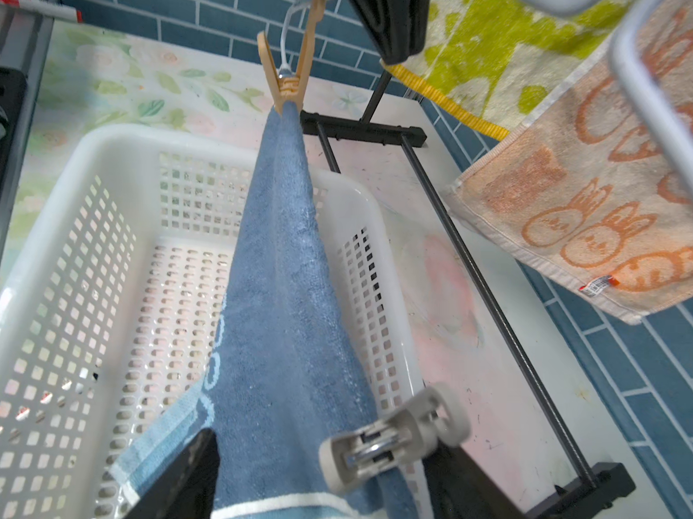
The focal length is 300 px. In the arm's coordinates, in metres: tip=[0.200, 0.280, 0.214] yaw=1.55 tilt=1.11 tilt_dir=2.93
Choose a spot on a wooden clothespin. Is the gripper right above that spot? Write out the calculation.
Wooden clothespin: pixel (285, 87)
Spot straight below the gripper: (238, 466)
Gap right in the picture ≈ -0.022 m, after correcting for the viewing angle (in raw pixels, the point is right of the landing spot)
Gap up in the picture ≈ 0.186 m
Picture right, in the arm's axes = (cos(yaw), sin(yaw)) = (cos(1.55), sin(1.55)) = (0.021, 1.000)
Picture up, in the arm's axes = (-sin(yaw), cos(yaw)) = (-1.000, 0.021)
Move = gap right × picture right + gap up × picture up = -0.022 × (0.021, 1.000) + 0.186 × (-1.000, 0.021) = (-0.186, -0.018) m
Goal = tip + move = (0.200, 0.280) + (-0.186, -0.018) = (0.014, 0.262) m
Distance to move = √((-0.186)² + (-0.018)²) = 0.187 m
Lined up (within 0.02 m)? 0.187 ≥ 0.02, so no
